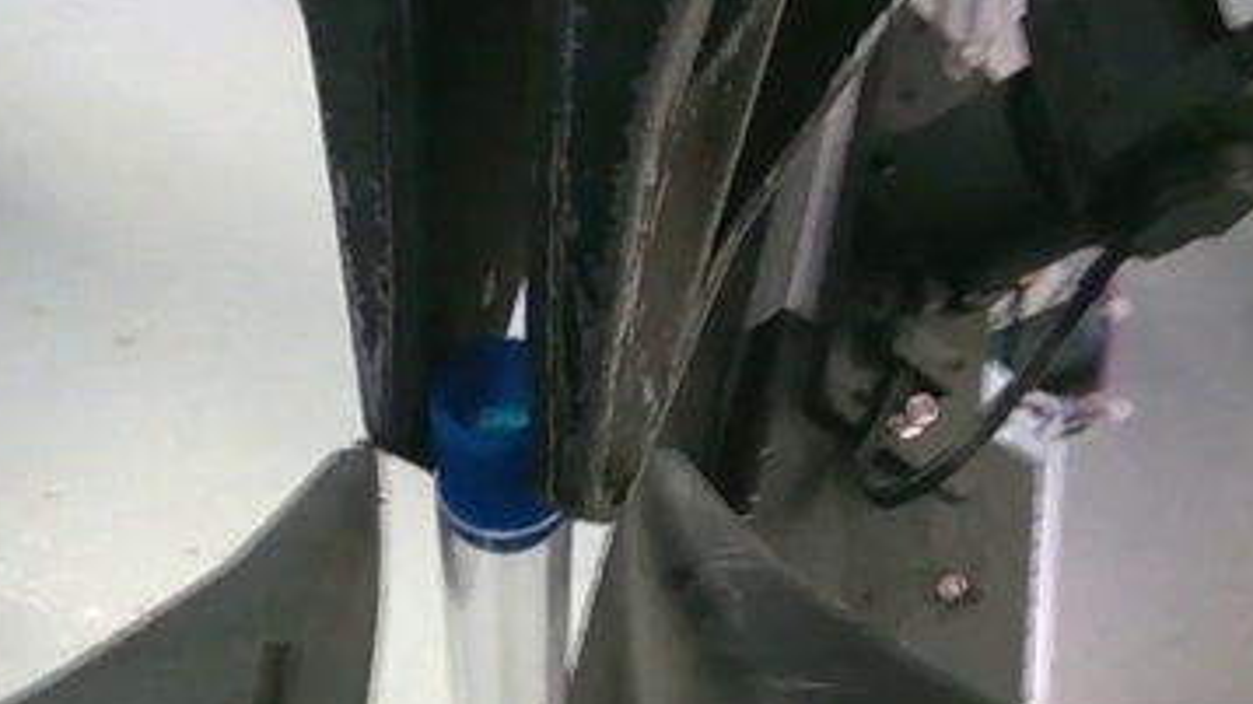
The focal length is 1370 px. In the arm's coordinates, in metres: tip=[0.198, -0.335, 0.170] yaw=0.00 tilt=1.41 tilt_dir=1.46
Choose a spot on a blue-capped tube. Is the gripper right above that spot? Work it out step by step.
Blue-capped tube: at (509, 548)
Where the gripper would land: (499, 478)
Error right in the image: about -0.008 m
Error up in the image: about -0.014 m
Image right, in the arm's axes = (cos(yaw), sin(yaw)) = (cos(0.00), sin(0.00)) = (1.000, 0.000)
Image up, in the arm's axes = (-sin(yaw), cos(yaw)) = (0.000, 1.000)
Move = error right * image right + error up * image up = -0.008 * (1.000, 0.000) + (-0.014) * (0.000, 1.000) = (-0.008, -0.014) m
Goal = tip + move = (0.198, -0.335) + (-0.008, -0.014) = (0.190, -0.349) m
Length of the move = sqrt((-0.008)^2 + (-0.014)^2) = 0.016 m
Lined up (within 0.02 m)? 0.016 < 0.02, so yes
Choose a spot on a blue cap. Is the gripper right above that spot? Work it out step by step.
Blue cap: at (484, 394)
Where the gripper would land: (499, 478)
Error right in the image: about -0.017 m
Error up in the image: about -0.005 m, after correcting for the viewing angle (in raw pixels, the point is above the landing spot)
Image right, in the arm's axes = (cos(yaw), sin(yaw)) = (cos(0.00), sin(0.00)) = (1.000, 0.000)
Image up, in the arm's axes = (-sin(yaw), cos(yaw)) = (0.000, 1.000)
Move = error right * image right + error up * image up = -0.017 * (1.000, 0.000) + (-0.005) * (0.000, 1.000) = (-0.017, -0.005) m
Goal = tip + move = (0.198, -0.335) + (-0.017, -0.005) = (0.181, -0.340) m
Length of the move = sqrt((-0.017)^2 + (-0.005)^2) = 0.018 m
Lined up (within 0.02 m)? 0.018 < 0.02, so yes
